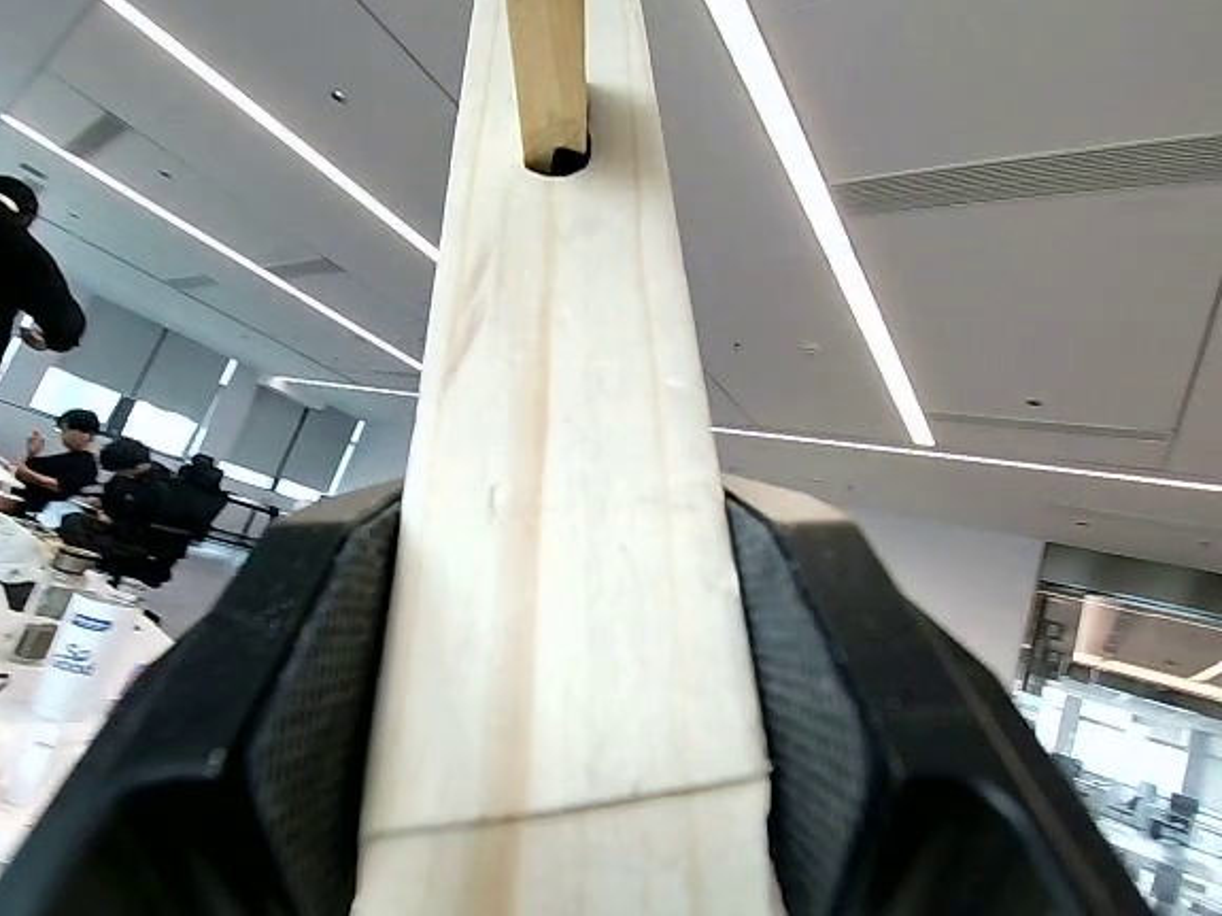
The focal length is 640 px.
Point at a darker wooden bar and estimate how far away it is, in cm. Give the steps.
Position in the image: (542, 24)
Edge pixels: (510, 36), (584, 34)
Span in pixels = sqrt((584 - 510)^2 + (36 - 34)^2) = 74 px
Actual span ≈ 1.2 cm
Distance = focal length * actual span / span in pixels = 640 * 1.2 / 74 = 10.4 cm
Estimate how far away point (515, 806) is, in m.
0.066
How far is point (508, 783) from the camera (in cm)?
6.7
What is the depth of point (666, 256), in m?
0.105
